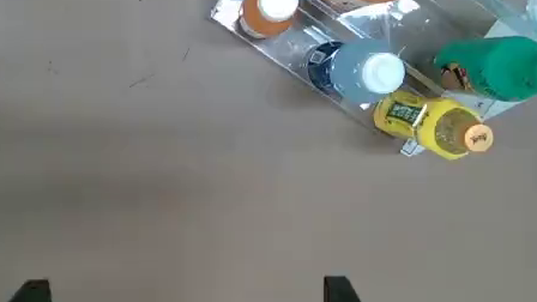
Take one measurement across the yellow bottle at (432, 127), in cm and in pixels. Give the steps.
Real size ~ 5.9 cm
Edges: (424, 146), (445, 98)
Size in pixels = sqrt((445 - 424)**2 + (146 - 98)**2) = 52 px
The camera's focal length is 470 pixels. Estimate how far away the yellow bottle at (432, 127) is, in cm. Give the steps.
Distance from the camera = focal length * real size / size in pixels = 470 * 5.9 / 52 = 53.3 cm
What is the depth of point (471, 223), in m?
0.69
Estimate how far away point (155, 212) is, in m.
0.69
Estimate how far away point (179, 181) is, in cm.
68.4
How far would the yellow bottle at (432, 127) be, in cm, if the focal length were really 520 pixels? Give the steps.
Distance from the camera = focal length * real size / size in pixels = 520 * 5.9 / 52 = 59.0 cm
